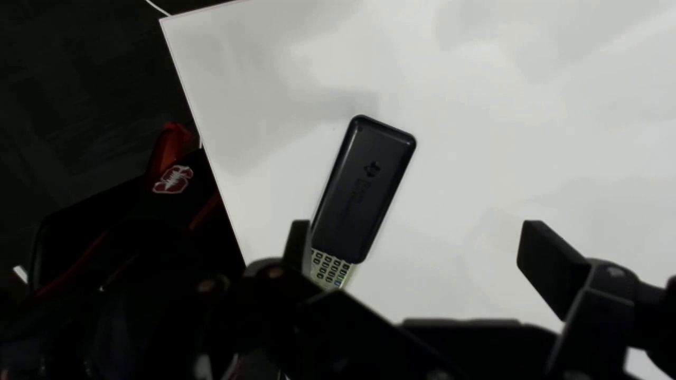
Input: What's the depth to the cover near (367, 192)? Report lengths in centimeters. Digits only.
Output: 49.3
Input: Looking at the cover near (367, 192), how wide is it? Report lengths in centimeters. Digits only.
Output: 8.3
